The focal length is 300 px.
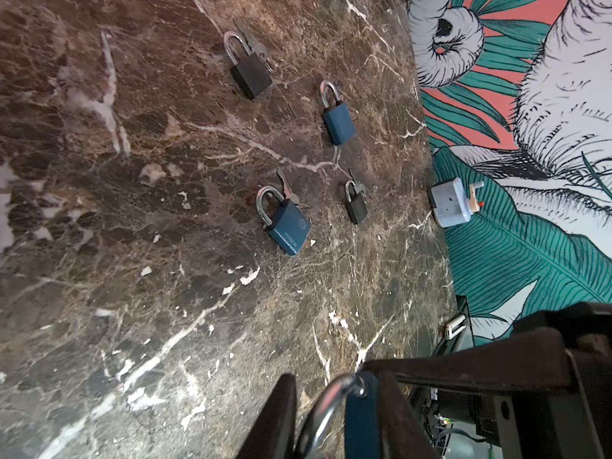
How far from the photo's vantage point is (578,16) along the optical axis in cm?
50.8

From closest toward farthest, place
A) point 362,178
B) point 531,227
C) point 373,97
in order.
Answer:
point 362,178 → point 373,97 → point 531,227

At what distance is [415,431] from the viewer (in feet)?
0.223

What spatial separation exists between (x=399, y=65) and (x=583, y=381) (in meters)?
0.596

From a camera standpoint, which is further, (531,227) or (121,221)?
(531,227)

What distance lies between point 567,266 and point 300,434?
74.7 cm

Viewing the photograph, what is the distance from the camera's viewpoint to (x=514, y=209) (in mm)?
629

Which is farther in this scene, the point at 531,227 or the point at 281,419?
the point at 531,227

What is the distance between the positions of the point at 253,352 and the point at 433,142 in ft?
2.201

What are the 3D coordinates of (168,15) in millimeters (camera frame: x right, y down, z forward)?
(-100, -147, 223)

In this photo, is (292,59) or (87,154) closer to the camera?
(87,154)

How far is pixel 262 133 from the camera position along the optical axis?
0.279 metres

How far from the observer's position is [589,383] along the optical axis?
9.8 cm

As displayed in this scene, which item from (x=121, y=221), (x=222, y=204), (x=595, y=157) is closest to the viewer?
(x=121, y=221)

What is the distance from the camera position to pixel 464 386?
11.2cm

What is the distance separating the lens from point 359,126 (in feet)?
1.376

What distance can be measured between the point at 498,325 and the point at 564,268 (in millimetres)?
193

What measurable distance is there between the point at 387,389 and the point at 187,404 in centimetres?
17.2

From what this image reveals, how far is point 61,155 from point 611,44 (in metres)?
0.810

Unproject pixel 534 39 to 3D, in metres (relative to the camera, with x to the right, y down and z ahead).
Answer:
(0.469, -0.364, 0.555)

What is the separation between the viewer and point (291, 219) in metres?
0.276

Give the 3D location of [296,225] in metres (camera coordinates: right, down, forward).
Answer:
(-0.008, -0.004, 0.280)

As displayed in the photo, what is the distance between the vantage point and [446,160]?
0.706m
